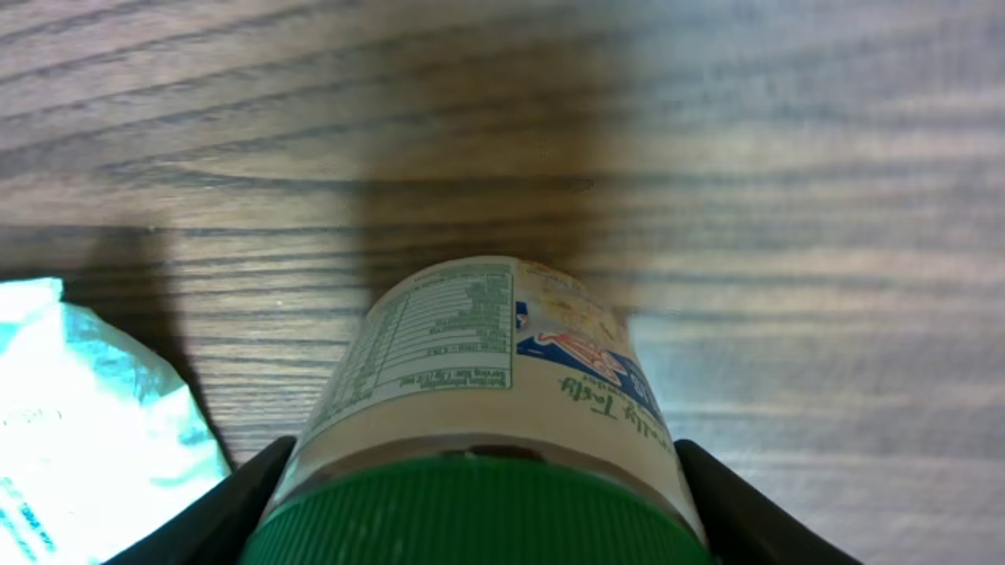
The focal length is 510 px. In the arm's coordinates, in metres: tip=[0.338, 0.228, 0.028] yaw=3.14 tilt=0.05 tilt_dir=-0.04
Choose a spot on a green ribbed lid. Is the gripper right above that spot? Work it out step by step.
Green ribbed lid: pixel (445, 509)
Spot straight below the gripper: (504, 361)
Gap right in the picture ≈ -0.003 m
Gap up in the picture ≈ 0.026 m (measured parallel to the ground, though from here the point appears below the landing spot)
Picture right, in the arm's axes = (cos(yaw), sin(yaw)) = (cos(3.14), sin(3.14)) = (-1.000, 0.002)
Picture up, in the arm's axes = (-sin(yaw), cos(yaw)) = (-0.002, -1.000)
Move = gap right × picture right + gap up × picture up = -0.003 × (-1.000, 0.002) + 0.026 × (-0.002, -1.000) = (0.003, -0.026) m
Target = tip + move = (0.338, 0.228) + (0.003, -0.026) = (0.341, 0.202) m
Length of the move = √(0.003² + (-0.026)²) = 0.026 m
Lined up (within 0.02 m)? 0.026 ≥ 0.02, so no
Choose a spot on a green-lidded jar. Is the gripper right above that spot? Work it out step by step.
Green-lidded jar: pixel (482, 455)
Spot straight below the gripper: (504, 361)
Gap right in the picture ≈ 0.000 m
Gap up in the picture ≈ 0.028 m (measured parallel to the ground, though from here the point appears below the landing spot)
Picture right, in the arm's axes = (cos(yaw), sin(yaw)) = (cos(3.14), sin(3.14)) = (-1.000, 0.002)
Picture up, in the arm's axes = (-sin(yaw), cos(yaw)) = (-0.002, -1.000)
Move = gap right × picture right + gap up × picture up = 0.000 × (-1.000, 0.002) + 0.028 × (-0.002, -1.000) = (0.000, -0.028) m
Target = tip + move = (0.338, 0.228) + (0.000, -0.028) = (0.338, 0.200) m
Length of the move = √(0.000² + (-0.028)²) = 0.028 m
Lined up (within 0.02 m)? 0.028 ≥ 0.02, so no
